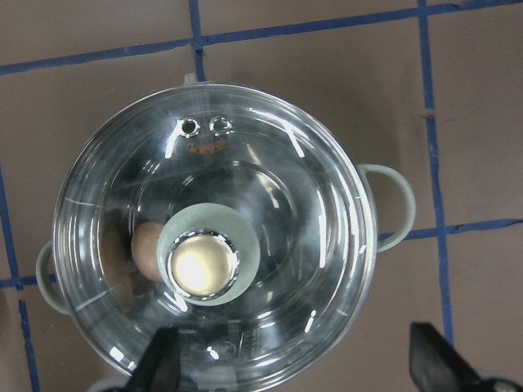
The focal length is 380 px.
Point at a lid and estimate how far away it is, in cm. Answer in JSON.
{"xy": [215, 218], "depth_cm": 24.0}
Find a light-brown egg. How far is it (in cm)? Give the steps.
Position in the image: (145, 236)
Endpoints: (145, 276), (147, 222)
Span in pixels = sqrt((147 - 145)**2 + (276 - 222)**2) = 54 px
Physical span ~ 4.9 cm
Depth = focal length * physical span / span in pixels = 380 * 4.9 / 54 = 34.5 cm
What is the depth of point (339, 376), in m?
0.432
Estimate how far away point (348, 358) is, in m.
0.430
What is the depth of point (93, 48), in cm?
41.1
